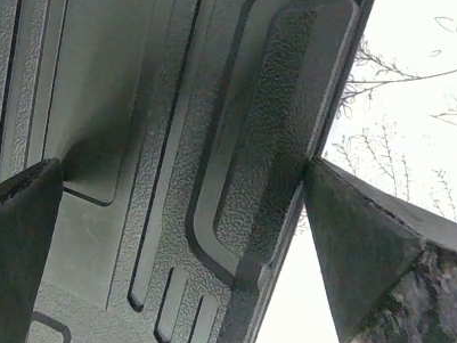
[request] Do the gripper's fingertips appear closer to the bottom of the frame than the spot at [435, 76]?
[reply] Yes.
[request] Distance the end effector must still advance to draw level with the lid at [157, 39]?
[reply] The lid at [157, 39] is 1.7 centimeters ahead.
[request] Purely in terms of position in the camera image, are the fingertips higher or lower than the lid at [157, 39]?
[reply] The fingertips are lower in the camera image.
